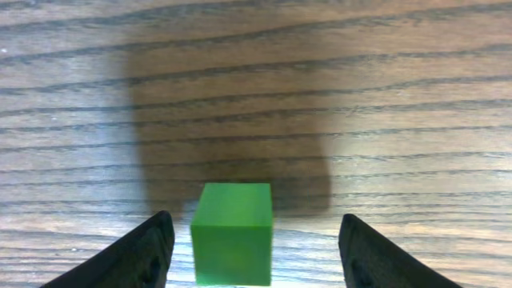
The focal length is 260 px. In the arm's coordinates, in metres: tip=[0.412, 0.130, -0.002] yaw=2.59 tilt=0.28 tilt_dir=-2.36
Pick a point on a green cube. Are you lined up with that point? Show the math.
Green cube: at (234, 233)
Spot straight below the gripper: (257, 224)
Error right in the image ≈ -0.007 m
Error up in the image ≈ 0.007 m (measured parallel to the ground, though from here the point appears below the landing spot)
Image right, in the arm's axes = (cos(yaw), sin(yaw)) = (cos(2.59), sin(2.59)) = (-0.852, 0.524)
Image up, in the arm's axes = (-sin(yaw), cos(yaw)) = (-0.524, -0.852)
Move = error right × image right + error up × image up = -0.007 × (-0.852, 0.524) + 0.007 × (-0.524, -0.852) = (0.002, -0.010) m
Goal = tip + move = (0.412, 0.130) + (0.002, -0.010) = (0.414, 0.120) m
Length of the move = √(0.002² + (-0.010)²) = 0.010 m
Lined up (within 0.02 m)? 0.010 < 0.02, so yes
